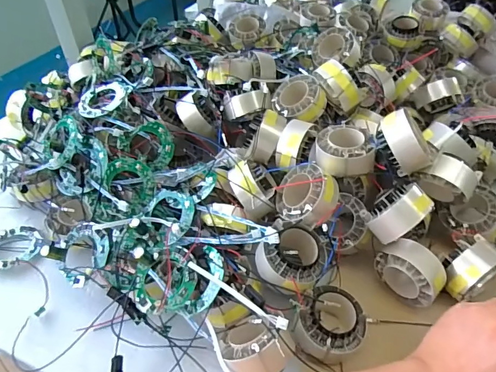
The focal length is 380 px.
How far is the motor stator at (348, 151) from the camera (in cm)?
43.5
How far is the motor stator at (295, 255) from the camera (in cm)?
38.4
